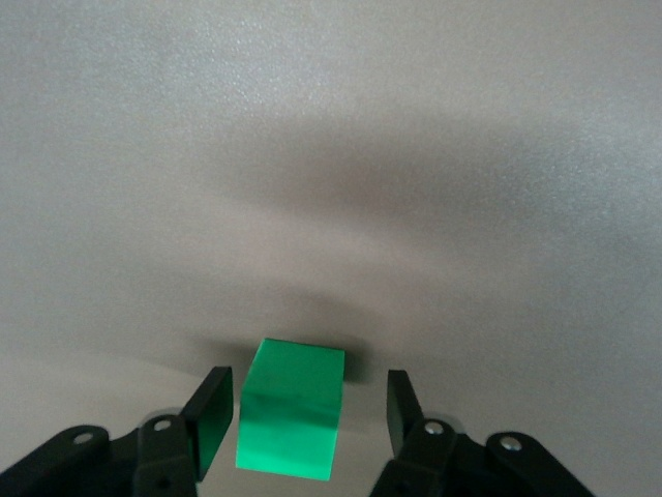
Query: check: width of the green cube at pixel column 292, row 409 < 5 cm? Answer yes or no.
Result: Yes
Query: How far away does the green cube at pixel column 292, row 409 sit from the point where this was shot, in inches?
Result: 5.0 in.
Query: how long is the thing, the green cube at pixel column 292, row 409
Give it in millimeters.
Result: around 45 mm
